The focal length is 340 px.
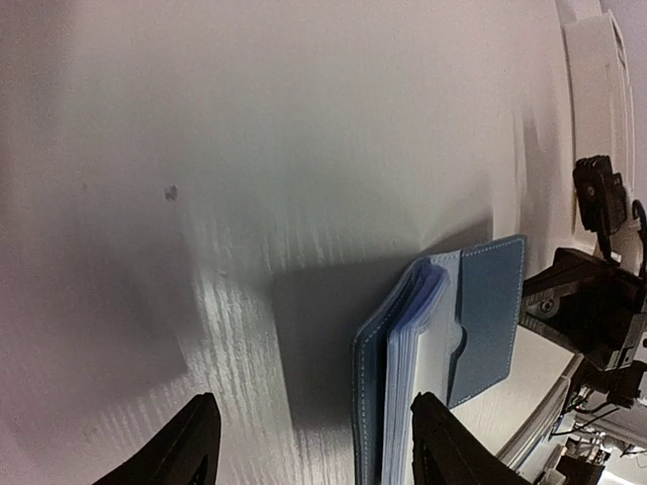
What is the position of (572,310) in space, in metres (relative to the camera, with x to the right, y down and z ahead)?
(0.184, 0.052, 0.194)

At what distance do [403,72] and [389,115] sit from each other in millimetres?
24

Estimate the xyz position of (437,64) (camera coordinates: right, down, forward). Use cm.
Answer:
(6.1, -8.6, 14.9)

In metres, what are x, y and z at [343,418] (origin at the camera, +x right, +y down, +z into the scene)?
(0.014, 0.087, 0.149)

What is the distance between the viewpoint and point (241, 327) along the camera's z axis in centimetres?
11.4

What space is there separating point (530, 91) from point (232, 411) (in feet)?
0.927

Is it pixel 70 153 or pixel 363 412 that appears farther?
pixel 363 412

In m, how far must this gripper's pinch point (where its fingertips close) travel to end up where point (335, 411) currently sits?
0.060

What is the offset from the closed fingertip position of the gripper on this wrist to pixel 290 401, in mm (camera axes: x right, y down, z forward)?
(-9, 15, 38)

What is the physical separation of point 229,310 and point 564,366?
564 mm

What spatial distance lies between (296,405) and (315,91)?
124 millimetres

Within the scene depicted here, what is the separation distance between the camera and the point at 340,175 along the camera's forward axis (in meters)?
0.127

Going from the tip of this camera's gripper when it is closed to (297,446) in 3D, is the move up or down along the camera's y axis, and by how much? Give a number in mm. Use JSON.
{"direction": "down", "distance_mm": 42}

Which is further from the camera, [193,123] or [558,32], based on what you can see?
[558,32]

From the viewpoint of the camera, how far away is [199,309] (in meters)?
0.105

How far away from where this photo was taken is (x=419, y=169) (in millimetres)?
150

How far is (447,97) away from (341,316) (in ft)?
0.390

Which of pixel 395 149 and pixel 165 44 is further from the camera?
pixel 395 149

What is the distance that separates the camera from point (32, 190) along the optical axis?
73 millimetres

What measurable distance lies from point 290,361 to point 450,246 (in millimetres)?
102

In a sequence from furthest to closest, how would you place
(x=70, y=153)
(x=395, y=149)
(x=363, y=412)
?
(x=395, y=149) > (x=363, y=412) > (x=70, y=153)

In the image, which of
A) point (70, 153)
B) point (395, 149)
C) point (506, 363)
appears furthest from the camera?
point (506, 363)

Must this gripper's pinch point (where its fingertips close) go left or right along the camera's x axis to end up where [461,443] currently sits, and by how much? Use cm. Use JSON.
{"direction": "right", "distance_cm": 3.3}

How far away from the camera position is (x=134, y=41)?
8.1cm

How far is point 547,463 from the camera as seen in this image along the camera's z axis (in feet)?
1.836

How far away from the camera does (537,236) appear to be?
0.245 meters

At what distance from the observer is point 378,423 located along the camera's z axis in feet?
0.388
